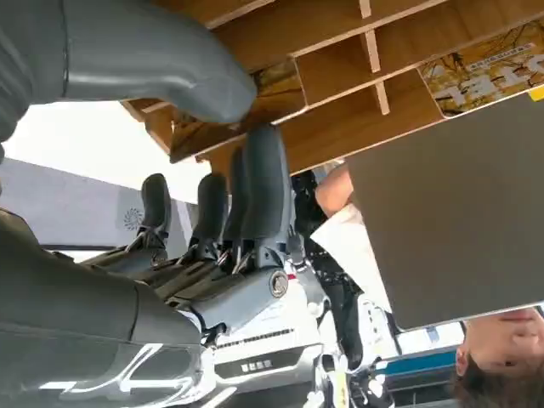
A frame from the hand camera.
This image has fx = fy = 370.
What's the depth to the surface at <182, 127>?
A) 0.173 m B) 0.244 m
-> A) 0.173 m
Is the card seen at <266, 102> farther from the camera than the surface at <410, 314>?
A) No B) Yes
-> A) No
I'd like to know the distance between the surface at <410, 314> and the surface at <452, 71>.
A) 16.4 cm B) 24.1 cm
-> A) 16.4 cm
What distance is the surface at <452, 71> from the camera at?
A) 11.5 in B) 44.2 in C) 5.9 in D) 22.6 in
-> C) 5.9 in
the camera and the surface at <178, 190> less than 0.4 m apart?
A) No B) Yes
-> A) No
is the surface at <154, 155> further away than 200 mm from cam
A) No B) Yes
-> B) Yes
